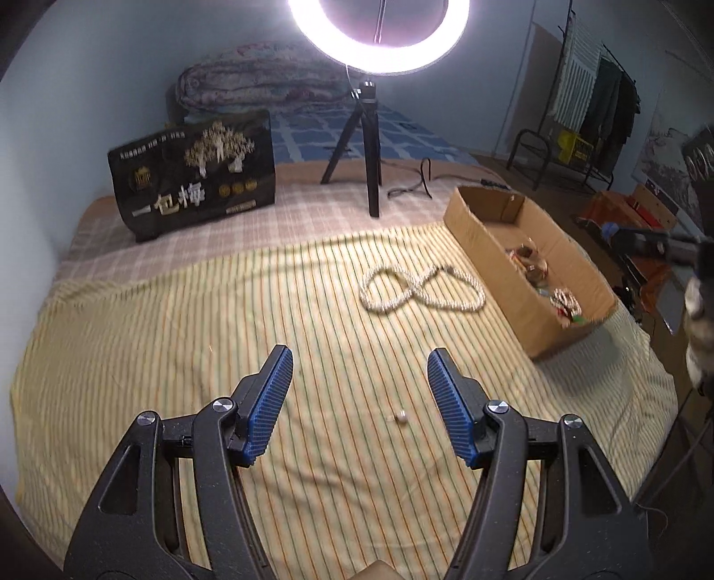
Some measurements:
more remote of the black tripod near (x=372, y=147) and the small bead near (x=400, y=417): The black tripod.
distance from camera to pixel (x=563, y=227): 125.0 cm.
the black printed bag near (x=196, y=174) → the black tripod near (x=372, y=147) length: 25.2 cm.
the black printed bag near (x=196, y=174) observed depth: 30.3 cm.
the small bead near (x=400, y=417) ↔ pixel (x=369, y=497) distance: 7.2 cm.
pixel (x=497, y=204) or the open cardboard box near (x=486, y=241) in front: The open cardboard box near (x=486, y=241).
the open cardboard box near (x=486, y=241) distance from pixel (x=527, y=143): 213.4 cm.
